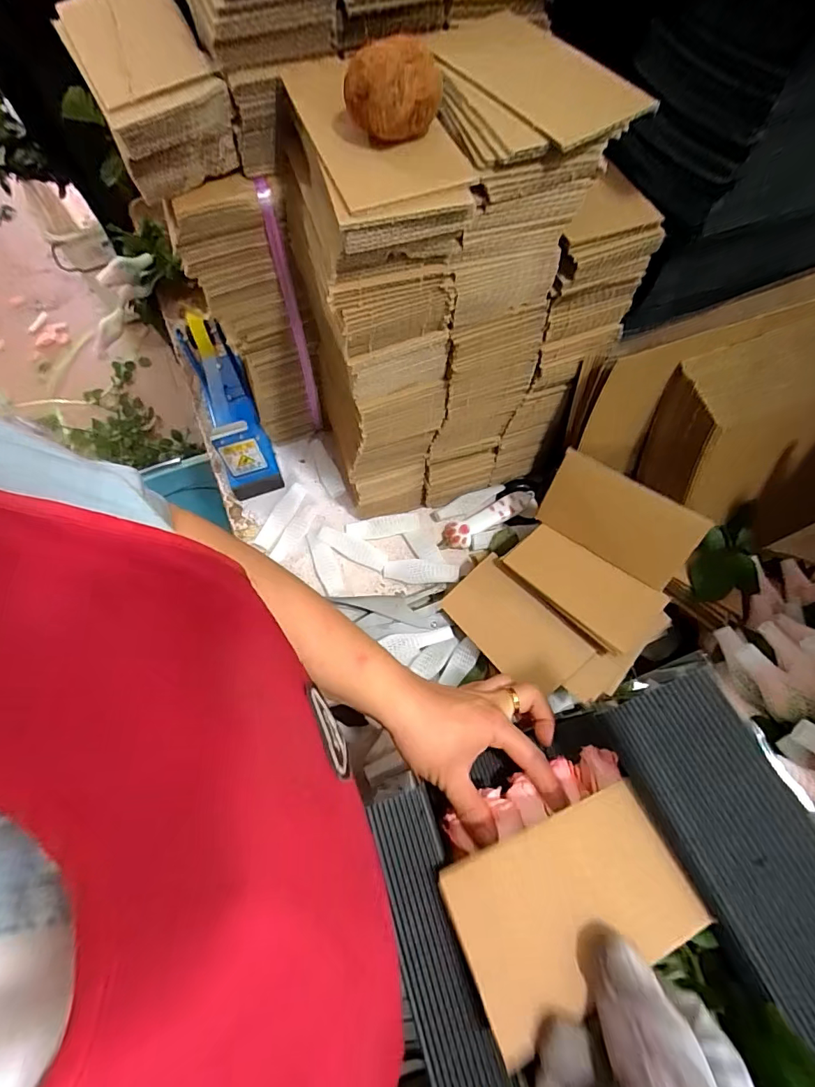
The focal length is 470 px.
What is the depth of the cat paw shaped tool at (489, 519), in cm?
55.7
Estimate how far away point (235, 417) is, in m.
0.525
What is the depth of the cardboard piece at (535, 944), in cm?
26.2
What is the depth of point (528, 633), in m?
0.463
